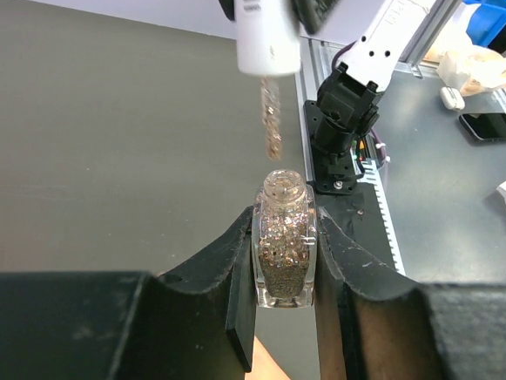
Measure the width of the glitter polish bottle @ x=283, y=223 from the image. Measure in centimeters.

2.0 cm

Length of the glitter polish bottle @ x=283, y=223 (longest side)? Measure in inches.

1.8 in

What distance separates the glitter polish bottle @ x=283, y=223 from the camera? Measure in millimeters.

105 mm

